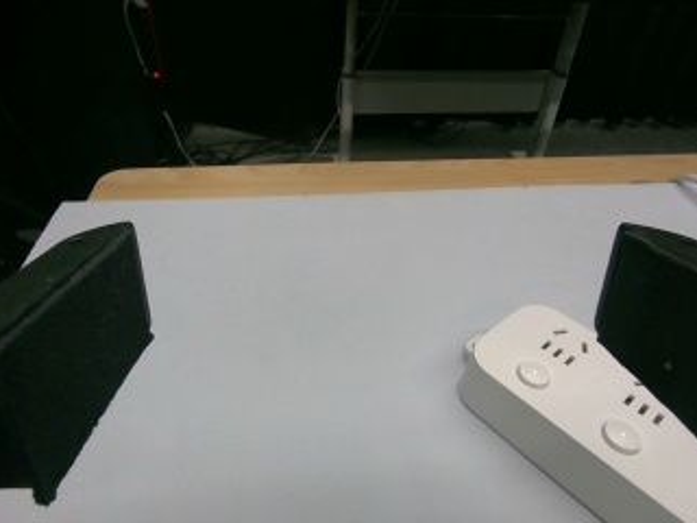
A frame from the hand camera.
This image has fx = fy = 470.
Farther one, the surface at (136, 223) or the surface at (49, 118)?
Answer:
surface at (49, 118)
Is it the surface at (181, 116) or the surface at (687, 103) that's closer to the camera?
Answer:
surface at (181, 116)
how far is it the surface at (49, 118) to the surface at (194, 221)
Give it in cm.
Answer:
117
